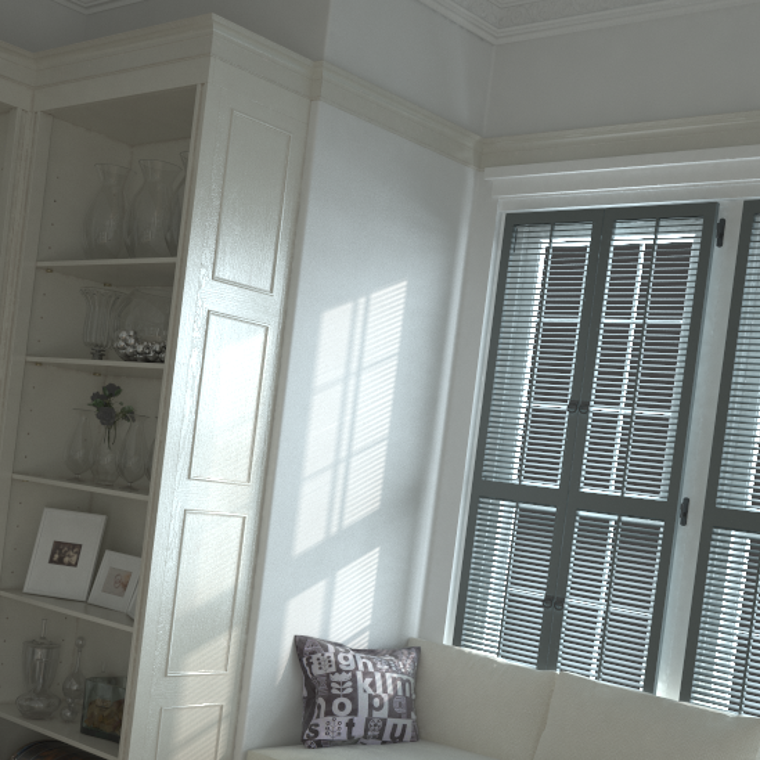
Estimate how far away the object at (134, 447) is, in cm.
413.1
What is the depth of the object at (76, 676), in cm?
435.3
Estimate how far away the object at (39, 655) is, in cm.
434.1
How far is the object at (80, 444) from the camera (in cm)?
432.5
